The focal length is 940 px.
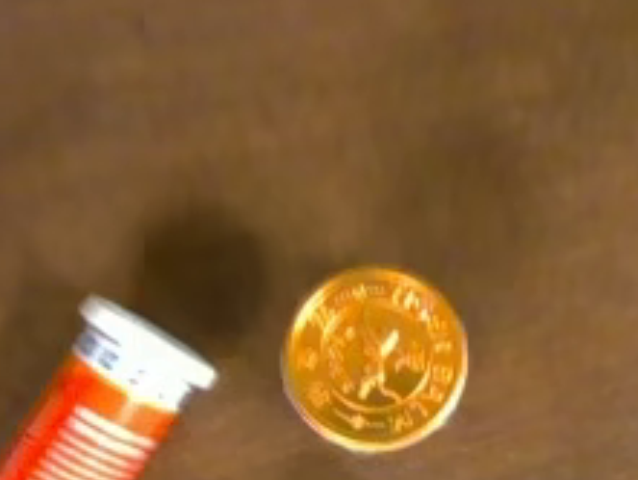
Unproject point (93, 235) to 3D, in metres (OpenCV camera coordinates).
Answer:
(-0.057, 0.000, 0.266)

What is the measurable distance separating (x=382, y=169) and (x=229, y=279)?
0.051 meters

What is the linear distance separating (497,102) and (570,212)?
0.121 feet

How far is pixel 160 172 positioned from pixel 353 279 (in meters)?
0.084

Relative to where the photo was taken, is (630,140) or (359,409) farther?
(630,140)

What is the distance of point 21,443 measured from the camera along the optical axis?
9.01 inches

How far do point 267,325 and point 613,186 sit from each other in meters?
0.103

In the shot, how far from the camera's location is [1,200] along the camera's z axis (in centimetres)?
27.0

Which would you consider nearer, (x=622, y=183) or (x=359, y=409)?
(x=359, y=409)

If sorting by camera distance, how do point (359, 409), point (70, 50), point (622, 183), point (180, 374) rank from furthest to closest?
point (70, 50)
point (622, 183)
point (180, 374)
point (359, 409)

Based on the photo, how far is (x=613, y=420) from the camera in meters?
0.243

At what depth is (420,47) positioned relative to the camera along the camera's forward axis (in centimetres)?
26.9

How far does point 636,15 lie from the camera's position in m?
0.266

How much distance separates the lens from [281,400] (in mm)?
252

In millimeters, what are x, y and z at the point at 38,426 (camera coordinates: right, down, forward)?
(-62, 43, 228)

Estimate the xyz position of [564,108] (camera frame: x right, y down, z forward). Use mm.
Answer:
(69, -37, 262)

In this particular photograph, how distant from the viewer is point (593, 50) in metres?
0.265

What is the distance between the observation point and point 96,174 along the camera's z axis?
0.270 m

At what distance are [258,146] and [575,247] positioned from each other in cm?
9.1

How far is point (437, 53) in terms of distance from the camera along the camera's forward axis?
26.9 cm

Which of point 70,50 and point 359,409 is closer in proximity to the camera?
point 359,409

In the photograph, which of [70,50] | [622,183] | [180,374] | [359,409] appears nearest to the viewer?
[359,409]

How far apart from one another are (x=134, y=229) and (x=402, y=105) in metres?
0.079
